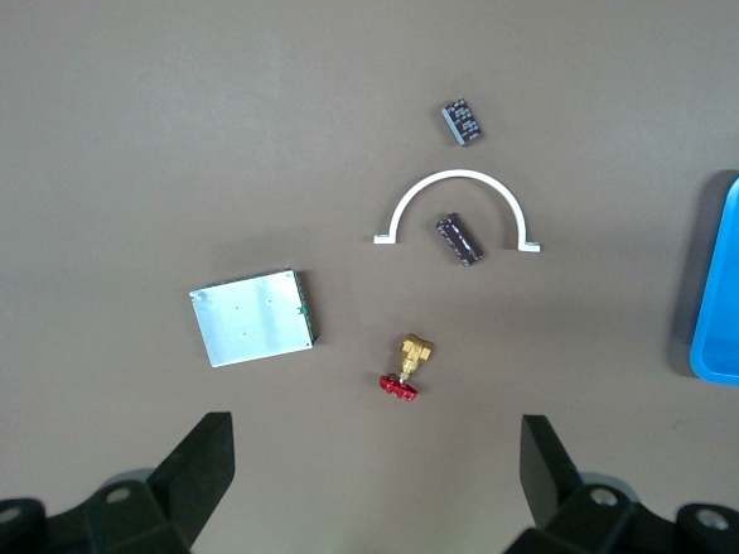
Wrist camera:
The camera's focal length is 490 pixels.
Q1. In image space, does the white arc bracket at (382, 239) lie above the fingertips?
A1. Yes.

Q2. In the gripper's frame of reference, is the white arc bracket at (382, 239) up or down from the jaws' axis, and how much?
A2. Up 4.6 centimetres.

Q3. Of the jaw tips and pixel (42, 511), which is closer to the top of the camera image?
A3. The jaw tips.

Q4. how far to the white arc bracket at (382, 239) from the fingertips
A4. Roughly 42.5 centimetres.

